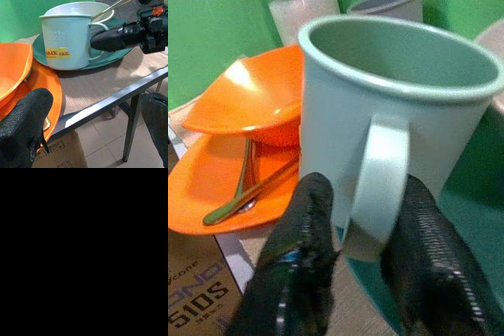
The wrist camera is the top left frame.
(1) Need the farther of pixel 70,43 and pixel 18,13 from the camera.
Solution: pixel 18,13
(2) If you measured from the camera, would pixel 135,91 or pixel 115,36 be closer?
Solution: pixel 115,36
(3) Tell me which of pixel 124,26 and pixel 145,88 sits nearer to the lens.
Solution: pixel 124,26
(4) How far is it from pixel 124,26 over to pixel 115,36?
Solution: 0.015 m
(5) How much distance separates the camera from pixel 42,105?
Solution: 0.084 m
